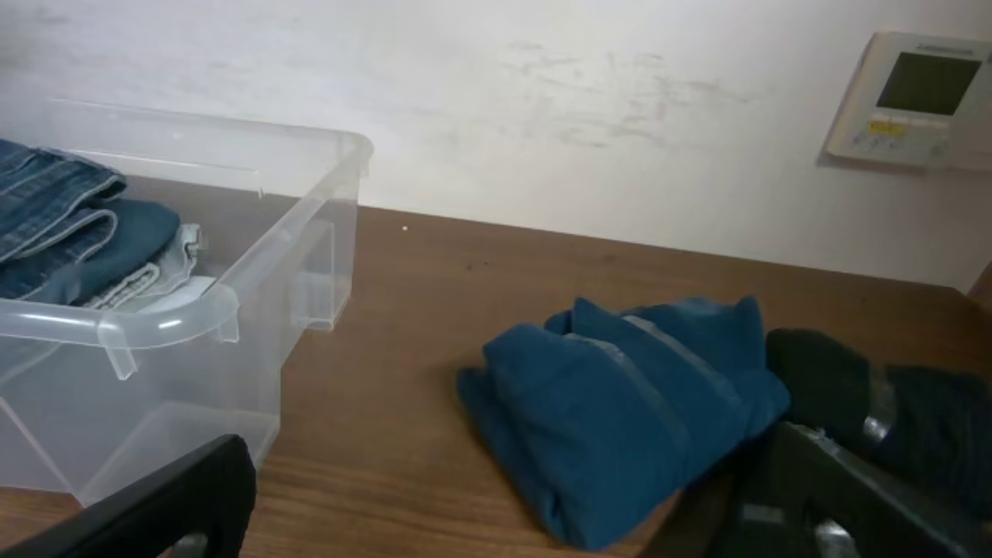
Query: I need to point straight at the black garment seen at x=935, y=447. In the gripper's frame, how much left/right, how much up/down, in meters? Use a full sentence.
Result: The in-plane displacement from the gripper axis to the black garment seen at x=935, y=447 amounts to 0.286 meters right and 0.163 meters down.
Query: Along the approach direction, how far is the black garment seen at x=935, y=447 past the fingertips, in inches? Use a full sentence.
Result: The approach-axis offset between the TCP and the black garment seen at x=935, y=447 is 7.0 inches.
